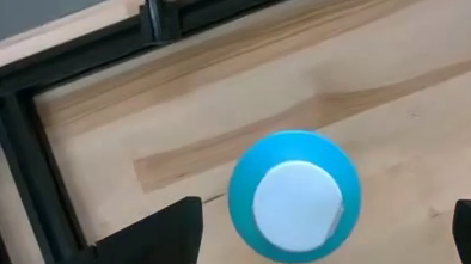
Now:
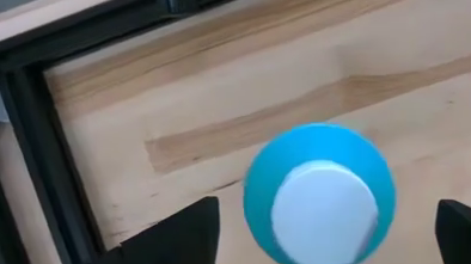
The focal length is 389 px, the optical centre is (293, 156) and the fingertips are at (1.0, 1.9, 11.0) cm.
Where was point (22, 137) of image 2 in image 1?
[12, 161]
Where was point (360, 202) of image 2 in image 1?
[328, 195]
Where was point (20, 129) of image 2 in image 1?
[11, 153]
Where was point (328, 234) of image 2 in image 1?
[302, 221]
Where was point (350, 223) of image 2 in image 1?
[320, 210]
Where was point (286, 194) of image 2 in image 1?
[265, 188]
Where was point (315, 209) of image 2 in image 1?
[291, 200]
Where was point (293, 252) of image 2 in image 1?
[271, 235]
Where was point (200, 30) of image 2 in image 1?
[182, 55]
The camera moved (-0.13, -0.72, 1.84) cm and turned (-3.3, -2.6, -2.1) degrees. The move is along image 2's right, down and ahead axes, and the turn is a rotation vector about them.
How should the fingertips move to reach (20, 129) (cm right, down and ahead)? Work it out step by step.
Match in image 1: (11, 153)
Lens distortion: small
Without the rotation = (11, 153) rotated by (3.3, 2.6, 2.1) degrees = (37, 121)
Disparity in x = 37 - 20 = 17 px
Pixels from centre = 37 - 293 = -256 px
Depth = (focal length × move right - pixels from centre × move ahead) / disparity = (389 × (-0.13) - (-256) × 1.84) / 17 = (-50.57 - (-471.04)) / 17 = 420.47 / 17 = 24.7 cm
Right of the camera ≈ -17.6 cm
Down from the camera ≈ -1.7 cm
Offset = (right, down, depth) - fingertips = (-17.6, -1.7, 24.7) - (1.0, 1.9, 11.0) = (-18.6, -3.6, 13.7) cm
Would the fingertips close on that exact spot? no
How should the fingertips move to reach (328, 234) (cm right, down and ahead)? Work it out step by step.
Match in image 1: (302, 221)
Lens distortion: small
Without the rotation = (302, 221) rotated by (3.3, 2.6, 2.1) degrees = (318, 199)
Disparity in y = 199 - 234 = -35 px
Pixels from centre = 199 - 156 = 43 px
Depth = (focal length × move down - pixels from centre × move ahead) / disparity = (389 × (-0.72) - 43 × 1.84) / (-35) = (-280.08 - 79.12) / (-35) = -359.2 / (-35) = 10.3 cm
Right of the camera = (x - centre x) × depth / focal length = (328 - 293) × 10.3 / 389 = 0.9 cm
Down from the camera = (y - centre y) × depth / focal length = (234 - 156) × 10.3 / 389 = 2.1 cm
Offset = (right, down, depth) - fingertips = (0.9, 2.1, 10.3) - (1.0, 1.9, 11.0) = (-0.1, 0.2, -0.7) cm
Would the fingertips close on that exact spot? yes
